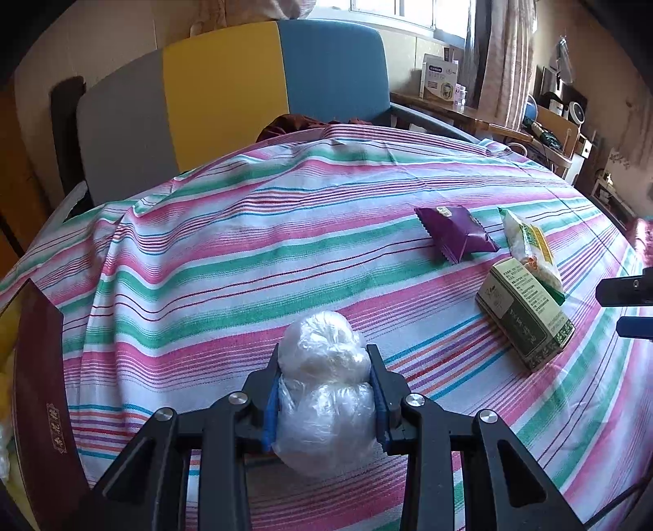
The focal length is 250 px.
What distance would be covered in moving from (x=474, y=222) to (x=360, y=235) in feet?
0.307

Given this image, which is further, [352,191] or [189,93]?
[189,93]

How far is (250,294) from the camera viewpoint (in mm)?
152

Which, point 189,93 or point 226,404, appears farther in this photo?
point 189,93

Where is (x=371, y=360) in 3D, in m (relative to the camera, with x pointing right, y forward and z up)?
(0.020, 0.101, -0.031)

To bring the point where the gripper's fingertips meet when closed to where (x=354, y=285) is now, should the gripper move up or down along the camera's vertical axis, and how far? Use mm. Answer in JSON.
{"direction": "up", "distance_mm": 35}

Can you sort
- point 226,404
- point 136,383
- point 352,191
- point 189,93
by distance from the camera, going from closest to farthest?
1. point 226,404
2. point 136,383
3. point 352,191
4. point 189,93

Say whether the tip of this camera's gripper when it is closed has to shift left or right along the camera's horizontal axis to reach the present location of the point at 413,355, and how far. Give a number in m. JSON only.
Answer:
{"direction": "right", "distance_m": 0.048}

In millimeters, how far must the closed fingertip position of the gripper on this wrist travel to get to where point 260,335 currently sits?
36

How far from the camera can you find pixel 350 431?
0.251 feet

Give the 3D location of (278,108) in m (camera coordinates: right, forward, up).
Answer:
(-0.141, 0.623, 0.547)

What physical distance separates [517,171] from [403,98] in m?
0.790

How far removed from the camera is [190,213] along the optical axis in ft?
0.719

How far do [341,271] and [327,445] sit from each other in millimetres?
113

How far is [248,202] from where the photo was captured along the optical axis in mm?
207

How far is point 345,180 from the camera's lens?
0.253 metres

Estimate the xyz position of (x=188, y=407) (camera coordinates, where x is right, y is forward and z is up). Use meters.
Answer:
(-0.069, 0.102, -0.062)

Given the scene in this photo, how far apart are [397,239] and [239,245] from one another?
0.403 ft

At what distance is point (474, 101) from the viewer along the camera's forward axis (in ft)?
3.147

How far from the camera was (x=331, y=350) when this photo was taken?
0.304 ft

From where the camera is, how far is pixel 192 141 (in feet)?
1.964

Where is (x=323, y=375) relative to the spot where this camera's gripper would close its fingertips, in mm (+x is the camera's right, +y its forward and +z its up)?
(0, -41, 1)

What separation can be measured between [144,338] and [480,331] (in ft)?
0.701

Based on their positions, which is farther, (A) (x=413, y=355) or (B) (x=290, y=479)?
(A) (x=413, y=355)

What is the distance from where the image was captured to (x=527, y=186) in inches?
12.05

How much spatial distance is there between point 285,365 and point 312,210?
0.155m

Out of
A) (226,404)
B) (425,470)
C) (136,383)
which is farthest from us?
(136,383)
